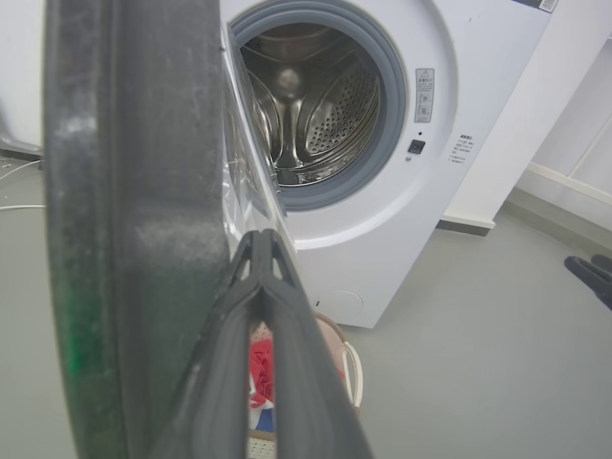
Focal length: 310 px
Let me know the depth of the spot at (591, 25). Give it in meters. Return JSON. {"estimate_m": 0.97}
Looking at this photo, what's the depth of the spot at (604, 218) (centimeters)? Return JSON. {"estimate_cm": 167}
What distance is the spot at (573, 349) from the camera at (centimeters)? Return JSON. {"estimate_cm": 97}
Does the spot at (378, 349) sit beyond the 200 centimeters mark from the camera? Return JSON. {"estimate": false}
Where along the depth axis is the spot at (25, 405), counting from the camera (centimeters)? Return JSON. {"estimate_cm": 47}
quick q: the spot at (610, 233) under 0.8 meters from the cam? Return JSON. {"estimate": false}
